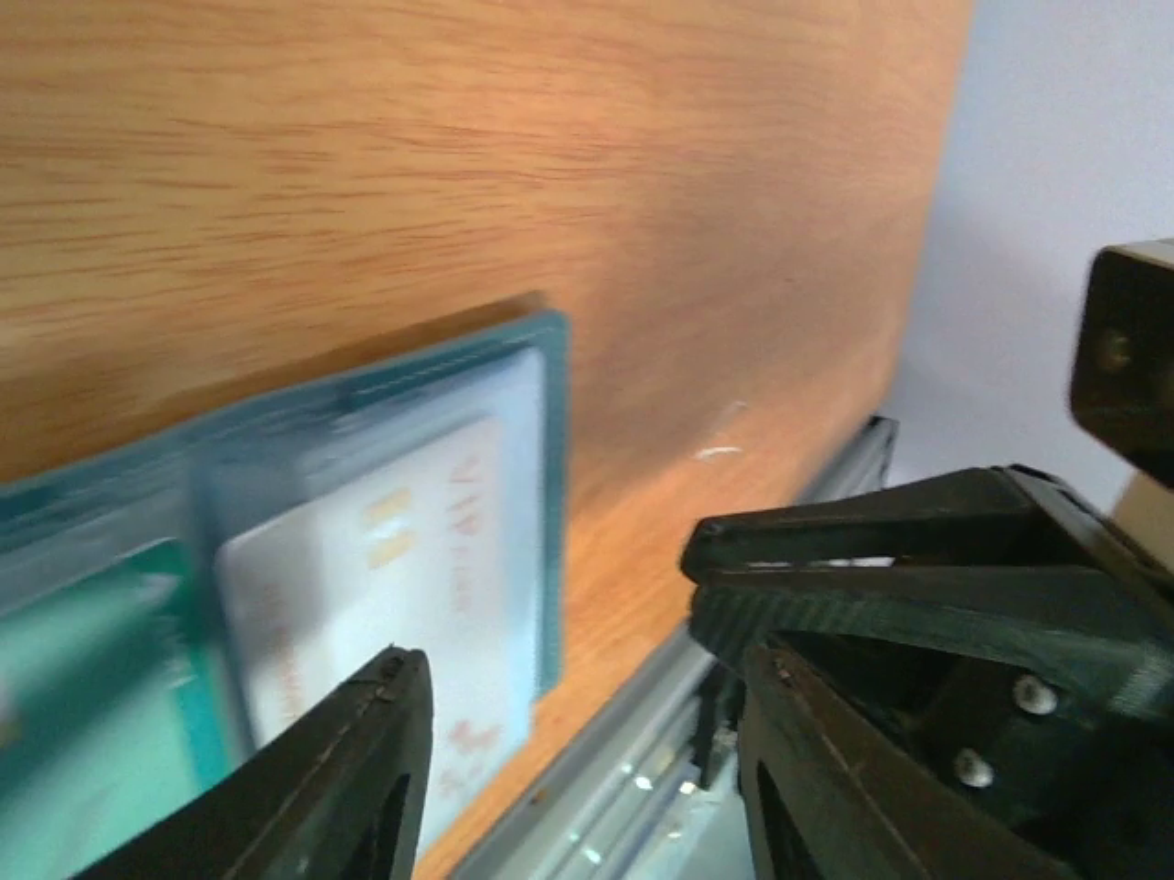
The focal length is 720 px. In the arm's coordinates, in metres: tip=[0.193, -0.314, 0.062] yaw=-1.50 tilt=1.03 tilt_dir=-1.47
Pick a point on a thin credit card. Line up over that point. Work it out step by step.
Thin credit card: at (389, 560)
Where the gripper would land: (377, 592)
Error right in the image ≈ 0.003 m
Error up in the image ≈ 0.004 m
Image right, in the arm's axes = (cos(yaw), sin(yaw)) = (cos(-1.50), sin(-1.50)) = (0.071, -0.997)
Image up, in the arm's axes = (-sin(yaw), cos(yaw)) = (0.997, 0.071)
Move = error right * image right + error up * image up = 0.003 * (0.071, -0.997) + 0.004 * (0.997, 0.071) = (0.004, -0.003) m
Goal = tip + move = (0.193, -0.314) + (0.004, -0.003) = (0.197, -0.317) m
Distance to move = sqrt(0.004^2 + (-0.003)^2) = 0.005 m
Lined up to begin with (within 0.02 m)? 0.005 < 0.02, so yes
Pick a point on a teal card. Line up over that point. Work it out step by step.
Teal card: at (112, 734)
Where the gripper would land: (377, 592)
Error right in the image ≈ -0.039 m
Error up in the image ≈ 0.002 m
Image right, in the arm's axes = (cos(yaw), sin(yaw)) = (cos(-1.50), sin(-1.50)) = (0.071, -0.997)
Image up, in the arm's axes = (-sin(yaw), cos(yaw)) = (0.997, 0.071)
Move = error right * image right + error up * image up = -0.039 * (0.071, -0.997) + 0.002 * (0.997, 0.071) = (-0.001, 0.039) m
Goal = tip + move = (0.193, -0.314) + (-0.001, 0.039) = (0.192, -0.275) m
Distance to move = sqrt((-0.001)^2 + 0.039^2) = 0.039 m
Lined up to begin with (within 0.02 m)? 0.039 >= 0.02, so no
